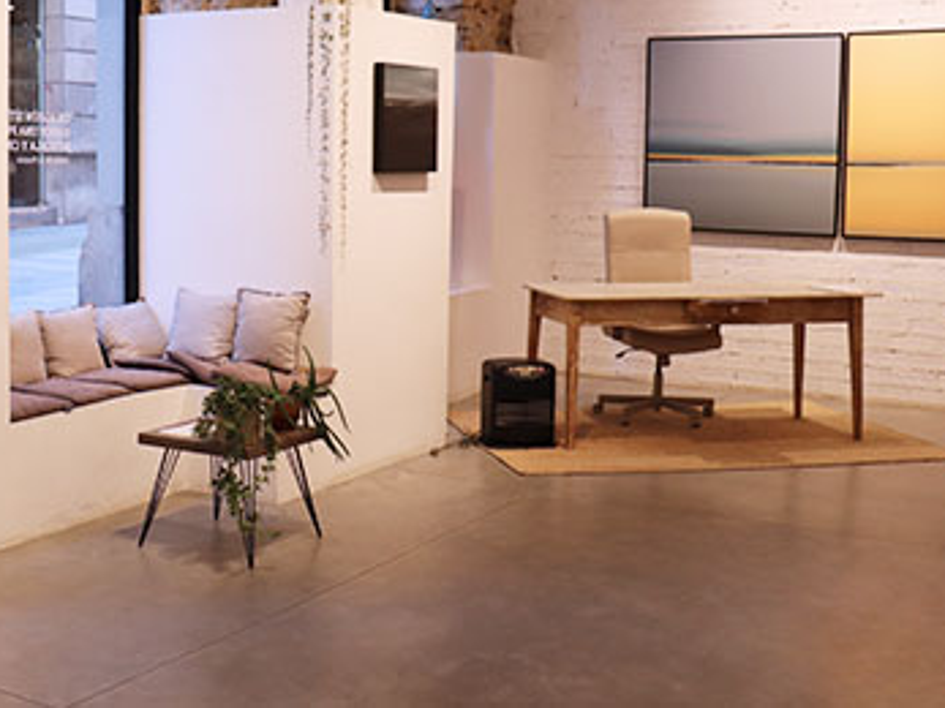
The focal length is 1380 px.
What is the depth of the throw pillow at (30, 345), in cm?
545.1
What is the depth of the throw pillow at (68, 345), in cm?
572.3
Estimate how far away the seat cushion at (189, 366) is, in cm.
581.6
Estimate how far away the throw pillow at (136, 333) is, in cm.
600.8
